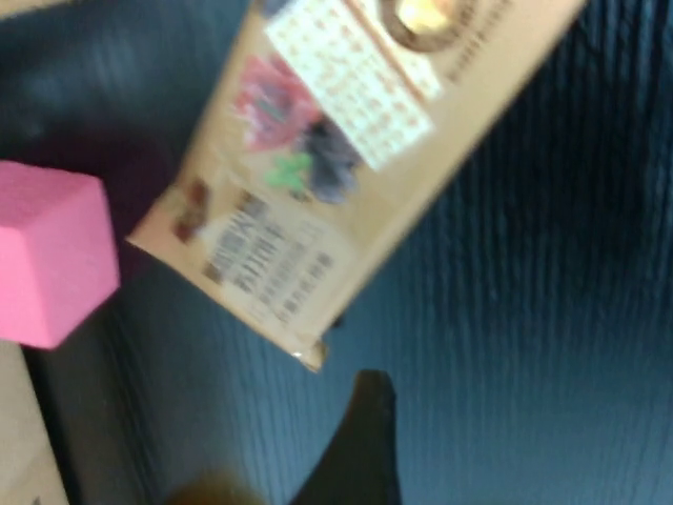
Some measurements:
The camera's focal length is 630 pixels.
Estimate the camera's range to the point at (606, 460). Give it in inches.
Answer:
7.4 in.
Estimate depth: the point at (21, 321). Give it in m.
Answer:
0.166 m.
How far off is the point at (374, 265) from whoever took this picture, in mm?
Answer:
146 mm.
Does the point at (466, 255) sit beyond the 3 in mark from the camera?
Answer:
Yes.
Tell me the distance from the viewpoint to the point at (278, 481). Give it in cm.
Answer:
24.3 cm.
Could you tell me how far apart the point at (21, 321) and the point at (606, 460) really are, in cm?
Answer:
16.8 cm.
